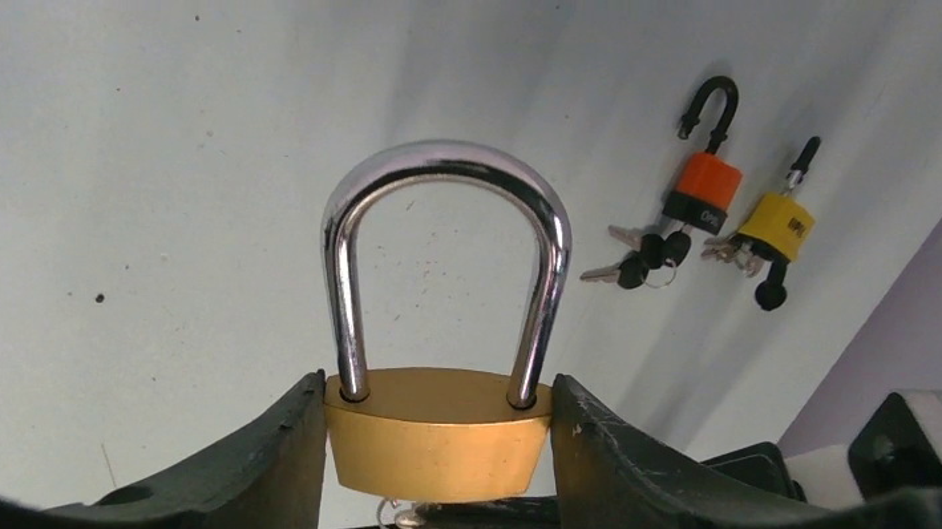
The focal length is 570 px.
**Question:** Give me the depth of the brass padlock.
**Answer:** 5.3 in

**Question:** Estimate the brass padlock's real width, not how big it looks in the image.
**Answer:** 2.0 in

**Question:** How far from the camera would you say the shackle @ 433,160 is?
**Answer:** 4.4 in

